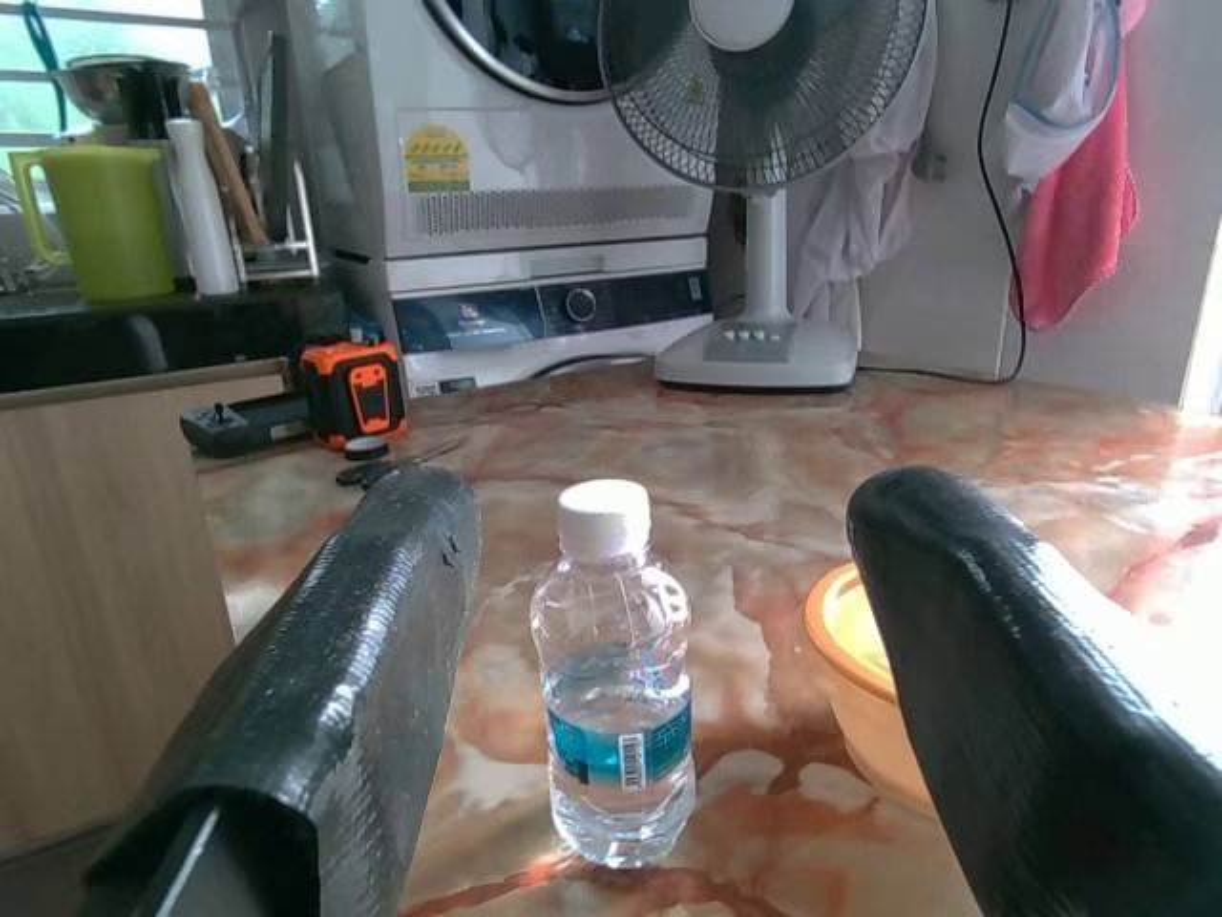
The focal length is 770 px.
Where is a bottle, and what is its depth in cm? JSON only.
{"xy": [617, 700], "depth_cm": 24.2}
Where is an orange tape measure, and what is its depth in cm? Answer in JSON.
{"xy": [354, 390], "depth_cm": 71.6}
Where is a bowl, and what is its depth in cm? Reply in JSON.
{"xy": [863, 660], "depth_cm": 27.8}
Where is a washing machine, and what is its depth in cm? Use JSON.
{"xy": [514, 174], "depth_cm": 108.5}
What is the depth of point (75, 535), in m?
1.032
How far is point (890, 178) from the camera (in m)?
1.042
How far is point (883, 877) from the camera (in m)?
0.258
